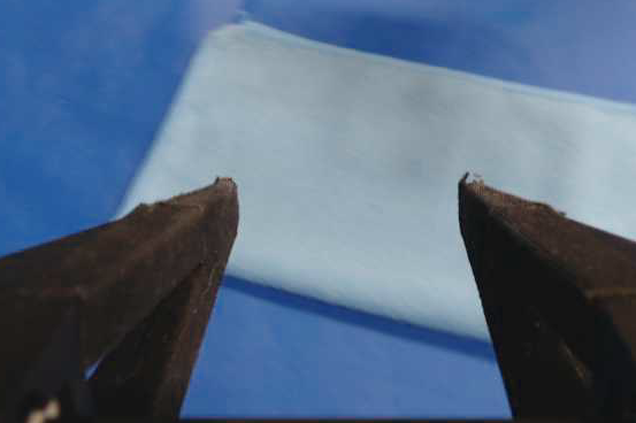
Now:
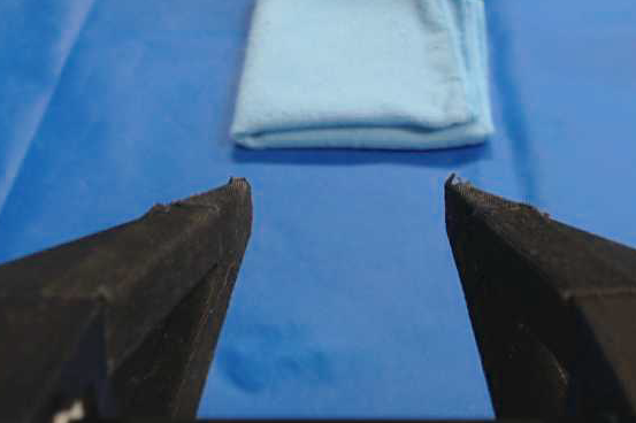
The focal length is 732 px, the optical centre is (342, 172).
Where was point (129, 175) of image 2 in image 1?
[251, 344]
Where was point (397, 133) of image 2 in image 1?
hidden
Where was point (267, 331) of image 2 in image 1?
out of view
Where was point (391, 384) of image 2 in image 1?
out of view
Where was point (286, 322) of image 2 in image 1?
out of view
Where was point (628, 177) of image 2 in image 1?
out of view
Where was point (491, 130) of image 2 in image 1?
out of view
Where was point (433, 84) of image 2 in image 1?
out of view
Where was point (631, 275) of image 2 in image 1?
on the gripper
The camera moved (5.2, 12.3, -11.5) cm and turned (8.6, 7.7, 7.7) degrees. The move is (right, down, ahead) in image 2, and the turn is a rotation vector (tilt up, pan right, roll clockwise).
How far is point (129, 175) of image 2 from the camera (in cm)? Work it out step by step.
In image 1: (251, 344)
Lens distortion: small
With the camera's turn undone = (251, 344) rotated by (-8.6, -7.7, -7.7) degrees = (175, 490)
Shift in y = 490 - 175 = 315 px
Pixels from centre = 490 - 172 = 318 px
Depth = (focal length * move down - pixels from centre * move ahead) / shift = (732 * 12.3 - 318 * (-11.5)) / 315 = (9003.6 - (-3657)) / 315 = 12660.6 / 315 = 40.2 cm
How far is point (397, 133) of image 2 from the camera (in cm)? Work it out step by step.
In image 1: hidden, so can't triangulate
Estimated depth ~ 41.1 cm
